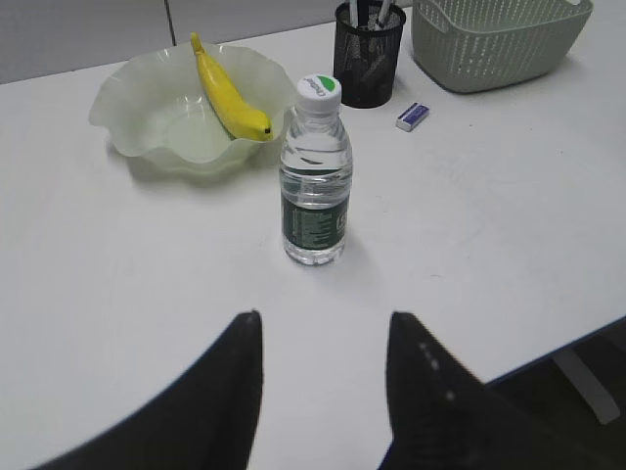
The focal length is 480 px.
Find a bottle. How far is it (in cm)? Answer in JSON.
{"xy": [316, 181], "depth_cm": 35.6}
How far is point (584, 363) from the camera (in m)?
1.11
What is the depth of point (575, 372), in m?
1.08
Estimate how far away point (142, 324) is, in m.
0.39
